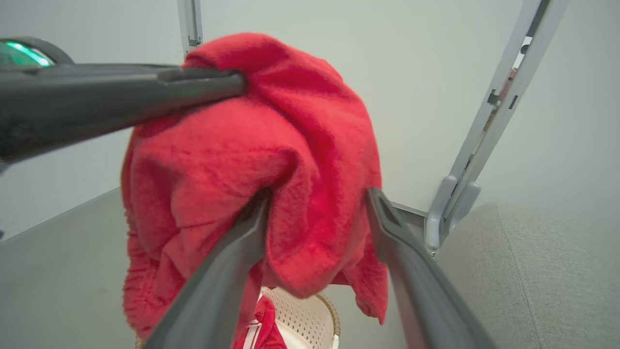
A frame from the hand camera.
Q: Can you estimate how far the spot at (x=99, y=114) is from the spot at (x=552, y=99) (mm)? Return JSON.
A: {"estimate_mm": 831}
Q: I want to know how far the spot at (x=548, y=328) is from the camera. Report lengths in mm. Return JSON.
A: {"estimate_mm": 238}
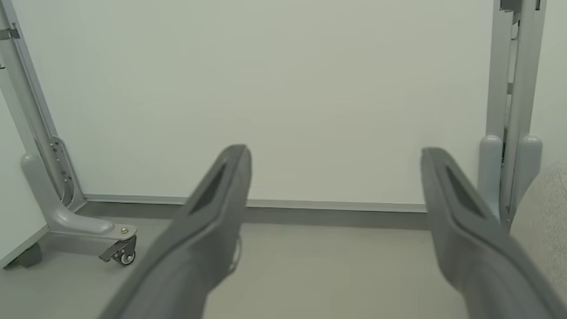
Q: Can you estimate how far the spot at (x=396, y=166) is from the spot at (x=222, y=93) (mm)? Return JSON.
A: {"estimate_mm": 381}
Q: I want to know how far the spot at (x=222, y=93) is from the camera. Report lengths in mm. Return JSON.
A: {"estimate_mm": 871}
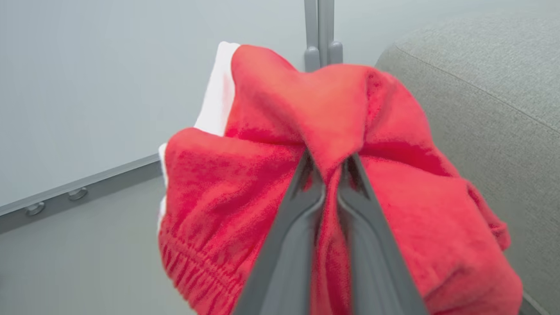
Q: Can you estimate how far the spot at (x=43, y=233) is from the spot at (x=208, y=238) (mm)? Return JSON.
A: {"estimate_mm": 762}
Q: I want to know how far the spot at (x=208, y=238) is from the camera. Report lengths in mm. Return JSON.
A: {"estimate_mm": 113}
